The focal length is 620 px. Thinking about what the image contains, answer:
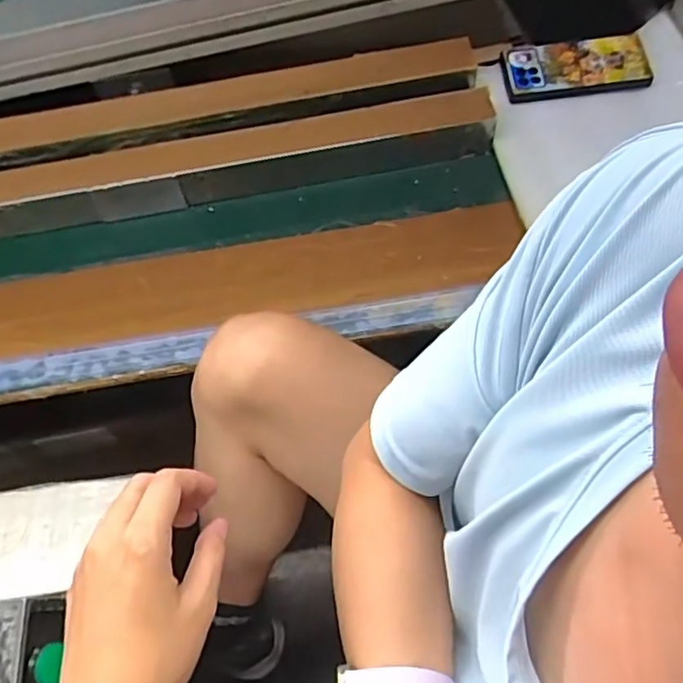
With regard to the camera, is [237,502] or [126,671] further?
[237,502]

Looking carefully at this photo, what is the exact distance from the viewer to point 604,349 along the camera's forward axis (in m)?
0.247

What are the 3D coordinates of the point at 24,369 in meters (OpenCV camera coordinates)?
(-0.309, 0.028, 0.605)

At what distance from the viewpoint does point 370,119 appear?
65.8 centimetres

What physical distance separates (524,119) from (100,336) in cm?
50.4

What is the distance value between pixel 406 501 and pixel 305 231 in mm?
354

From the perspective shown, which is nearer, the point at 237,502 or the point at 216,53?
the point at 237,502

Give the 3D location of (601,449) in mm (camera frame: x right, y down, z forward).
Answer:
(101, 42, 240)

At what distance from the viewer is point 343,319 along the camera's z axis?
602 mm

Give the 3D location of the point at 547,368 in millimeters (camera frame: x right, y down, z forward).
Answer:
(90, 12, 271)

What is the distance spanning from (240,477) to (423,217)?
0.324 metres

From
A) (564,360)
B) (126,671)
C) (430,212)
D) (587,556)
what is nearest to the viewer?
(587,556)

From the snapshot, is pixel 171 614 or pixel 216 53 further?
pixel 216 53

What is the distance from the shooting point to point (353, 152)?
2.165ft

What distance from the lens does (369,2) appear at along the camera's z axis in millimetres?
658

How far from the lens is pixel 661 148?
24.6 centimetres

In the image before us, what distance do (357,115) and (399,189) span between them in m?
0.090

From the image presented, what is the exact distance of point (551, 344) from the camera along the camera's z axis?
271mm

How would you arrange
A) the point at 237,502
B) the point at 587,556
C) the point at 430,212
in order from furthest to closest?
the point at 430,212, the point at 237,502, the point at 587,556

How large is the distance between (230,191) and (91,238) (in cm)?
16.1

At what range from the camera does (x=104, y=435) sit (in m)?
0.918

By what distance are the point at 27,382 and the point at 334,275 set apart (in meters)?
0.318

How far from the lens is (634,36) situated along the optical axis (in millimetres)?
683
